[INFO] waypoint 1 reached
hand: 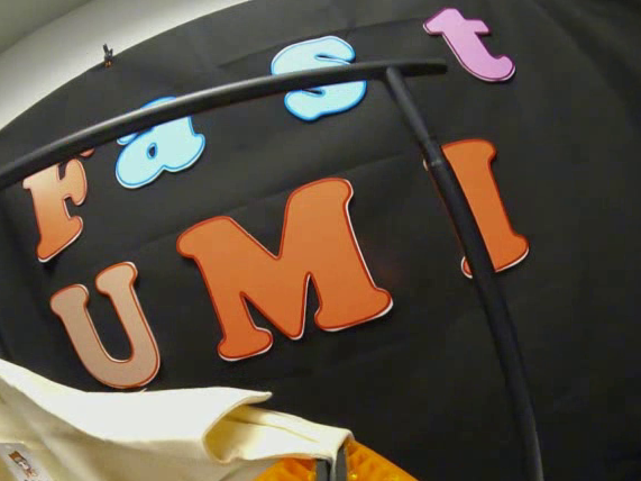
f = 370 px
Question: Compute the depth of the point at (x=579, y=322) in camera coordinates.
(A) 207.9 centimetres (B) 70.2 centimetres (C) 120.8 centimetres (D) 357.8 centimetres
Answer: (B)

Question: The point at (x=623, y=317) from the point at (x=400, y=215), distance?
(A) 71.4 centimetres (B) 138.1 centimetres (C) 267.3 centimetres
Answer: (A)

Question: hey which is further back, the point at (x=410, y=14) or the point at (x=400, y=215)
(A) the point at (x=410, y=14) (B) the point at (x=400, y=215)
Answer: (A)

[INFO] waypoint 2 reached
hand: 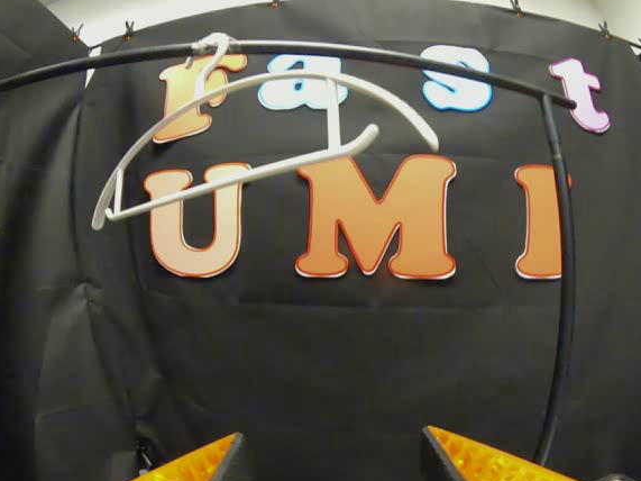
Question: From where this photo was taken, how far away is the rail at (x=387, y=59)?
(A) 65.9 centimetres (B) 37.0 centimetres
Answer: (B)

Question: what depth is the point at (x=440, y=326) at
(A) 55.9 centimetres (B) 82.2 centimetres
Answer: (B)

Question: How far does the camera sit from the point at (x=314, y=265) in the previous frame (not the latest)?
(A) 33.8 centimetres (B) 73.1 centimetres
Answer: (B)

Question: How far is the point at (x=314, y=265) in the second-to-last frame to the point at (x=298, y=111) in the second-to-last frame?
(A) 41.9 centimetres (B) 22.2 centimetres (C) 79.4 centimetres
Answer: (A)

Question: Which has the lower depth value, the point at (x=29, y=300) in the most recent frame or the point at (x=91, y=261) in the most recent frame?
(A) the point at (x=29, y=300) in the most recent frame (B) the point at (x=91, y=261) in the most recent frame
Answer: (A)

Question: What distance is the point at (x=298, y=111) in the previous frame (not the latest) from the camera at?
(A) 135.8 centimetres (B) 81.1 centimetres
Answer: (B)

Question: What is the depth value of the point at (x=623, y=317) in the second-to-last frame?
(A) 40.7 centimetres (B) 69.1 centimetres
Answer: (B)

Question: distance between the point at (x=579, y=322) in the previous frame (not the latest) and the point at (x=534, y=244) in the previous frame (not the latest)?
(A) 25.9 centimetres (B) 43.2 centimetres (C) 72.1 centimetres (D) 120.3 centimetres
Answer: (A)

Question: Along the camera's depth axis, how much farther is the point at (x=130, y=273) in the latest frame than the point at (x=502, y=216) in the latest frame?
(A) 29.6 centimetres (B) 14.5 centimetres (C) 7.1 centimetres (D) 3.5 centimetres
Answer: (B)

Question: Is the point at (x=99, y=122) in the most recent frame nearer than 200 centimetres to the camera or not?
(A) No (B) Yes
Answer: (B)

